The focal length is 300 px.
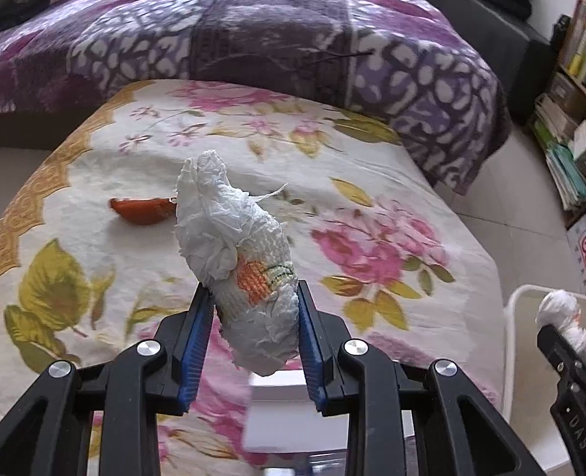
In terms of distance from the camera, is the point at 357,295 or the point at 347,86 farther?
the point at 347,86

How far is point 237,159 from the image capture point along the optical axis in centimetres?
31.8

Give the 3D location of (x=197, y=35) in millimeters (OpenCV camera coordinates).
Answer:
(-144, -325, 386)

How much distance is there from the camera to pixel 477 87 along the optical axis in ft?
1.249

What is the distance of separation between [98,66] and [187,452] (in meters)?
0.619

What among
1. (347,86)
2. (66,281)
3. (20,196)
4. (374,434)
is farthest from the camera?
(347,86)

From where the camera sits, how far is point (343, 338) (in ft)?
0.285

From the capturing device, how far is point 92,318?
22.0 centimetres

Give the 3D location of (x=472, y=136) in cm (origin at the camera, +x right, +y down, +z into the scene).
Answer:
(29.2, -15.2, 40.2)

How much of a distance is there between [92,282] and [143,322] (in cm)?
6.9

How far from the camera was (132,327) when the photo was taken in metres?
0.223

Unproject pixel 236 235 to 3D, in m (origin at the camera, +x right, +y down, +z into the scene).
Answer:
(-0.019, -0.001, 0.102)

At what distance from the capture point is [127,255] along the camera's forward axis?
0.842 feet

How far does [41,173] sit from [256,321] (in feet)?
1.337

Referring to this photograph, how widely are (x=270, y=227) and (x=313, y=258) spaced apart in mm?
167

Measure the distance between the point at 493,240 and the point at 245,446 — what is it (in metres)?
0.717

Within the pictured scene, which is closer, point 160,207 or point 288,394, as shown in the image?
point 288,394

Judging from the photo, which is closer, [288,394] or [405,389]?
[405,389]

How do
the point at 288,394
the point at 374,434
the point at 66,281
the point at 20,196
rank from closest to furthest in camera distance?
the point at 374,434, the point at 288,394, the point at 66,281, the point at 20,196

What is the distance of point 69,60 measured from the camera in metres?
0.402

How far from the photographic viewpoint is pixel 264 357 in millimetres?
101

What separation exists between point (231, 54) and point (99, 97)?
30.2cm

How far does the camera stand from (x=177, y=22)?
0.392m
